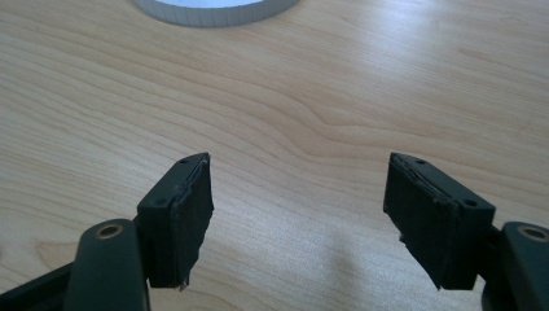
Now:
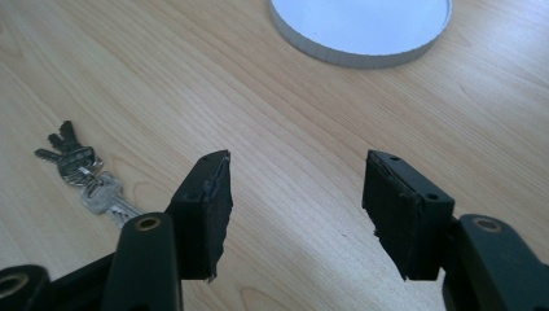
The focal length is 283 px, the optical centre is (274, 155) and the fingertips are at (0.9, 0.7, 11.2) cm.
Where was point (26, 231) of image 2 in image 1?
out of view
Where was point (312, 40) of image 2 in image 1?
[179, 5]
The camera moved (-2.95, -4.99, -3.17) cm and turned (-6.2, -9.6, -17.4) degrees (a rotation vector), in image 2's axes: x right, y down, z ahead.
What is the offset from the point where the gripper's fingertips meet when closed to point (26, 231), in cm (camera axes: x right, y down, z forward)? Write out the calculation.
In image 1: out of view, so can't triangulate
Estimated depth ~ 17.9 cm
Right of the camera = (x - centre x) * depth / focal length = (26 - 274) * 17.9 / 283 = -15.7 cm
Down from the camera = (y - centre y) * depth / focal length = (231 - 155) * 17.9 / 283 = 4.8 cm
Offset = (right, down, depth) - fingertips = (-15.7, 4.8, 17.9) - (0.9, 0.7, 11.2) = (-16.6, 4.1, 6.7) cm
Would closing now pinch that exact spot? no
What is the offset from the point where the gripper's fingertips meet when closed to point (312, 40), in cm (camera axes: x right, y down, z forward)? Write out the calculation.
In image 1: (179, 5)
Lens distortion: small
Corrected for the turn = (179, 5) rotated by (6.2, 9.6, 17.4) degrees = (279, -47)
Shift in y = -47 - 40 = -87 px
Pixels from centre = -47 - 155 = -202 px
Depth = (focal length * move down - pixels from centre * move ahead) / shift = (283 * (-4.99) - (-202) * (-3.17)) / (-87) = (-1412.17 - 640.34) / (-87) = -2052.51 / (-87) = 23.6 cm
Right of the camera = (x - centre x) * depth / focal length = (312 - 274) * 23.6 / 283 = 3.2 cm
Down from the camera = (y - centre y) * depth / focal length = (40 - 155) * 23.6 / 283 = -9.6 cm
Offset = (right, down, depth) - fingertips = (3.2, -9.6, 23.6) - (0.9, 0.7, 11.2) = (2.3, -10.3, 12.4) cm
Would closing now pinch that exact spot? no
